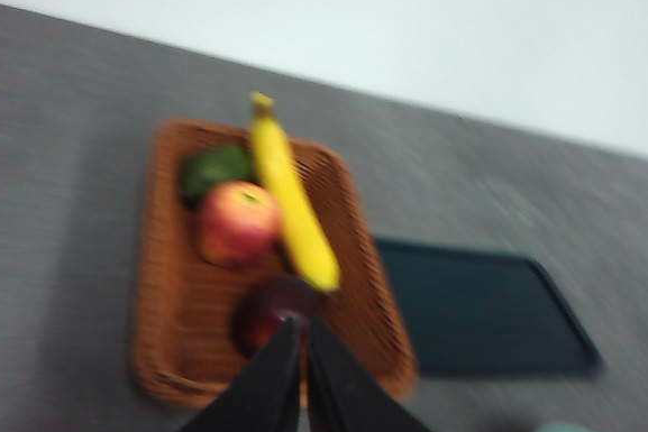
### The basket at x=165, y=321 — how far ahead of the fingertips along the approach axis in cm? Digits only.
19.6

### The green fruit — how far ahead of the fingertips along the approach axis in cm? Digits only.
33.4

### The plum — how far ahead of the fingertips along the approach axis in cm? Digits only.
20.0

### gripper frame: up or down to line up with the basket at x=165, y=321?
down

